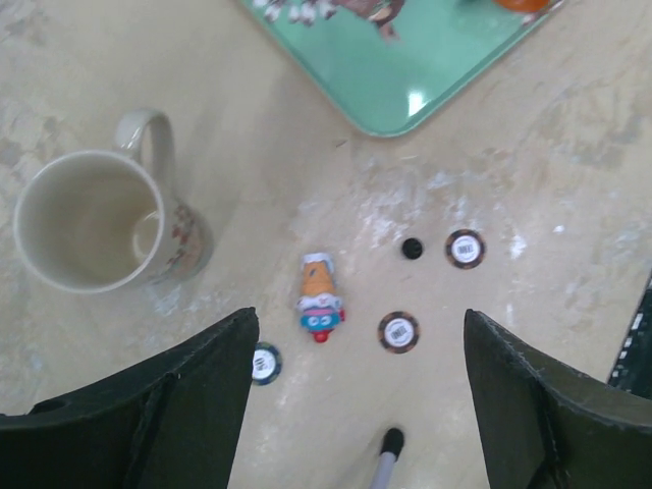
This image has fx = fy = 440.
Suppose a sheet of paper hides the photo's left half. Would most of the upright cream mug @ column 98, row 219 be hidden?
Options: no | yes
yes

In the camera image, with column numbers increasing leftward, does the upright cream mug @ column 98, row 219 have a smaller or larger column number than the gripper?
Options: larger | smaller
larger

